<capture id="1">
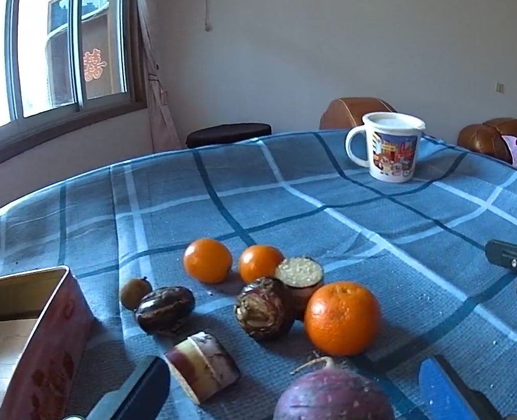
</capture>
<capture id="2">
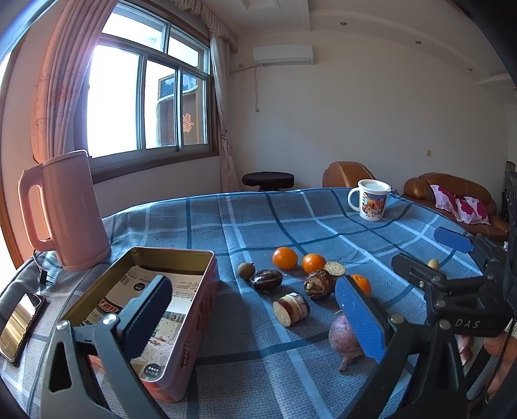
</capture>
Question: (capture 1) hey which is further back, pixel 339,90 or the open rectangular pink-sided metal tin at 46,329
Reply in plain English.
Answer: Probably pixel 339,90.

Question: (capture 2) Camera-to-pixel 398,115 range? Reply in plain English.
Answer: Approximately 179.9 cm.

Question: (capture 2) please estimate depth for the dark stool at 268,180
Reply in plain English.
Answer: It's 209.5 cm away.

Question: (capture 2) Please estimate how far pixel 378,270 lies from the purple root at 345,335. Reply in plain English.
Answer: It comes to 19.1 cm.

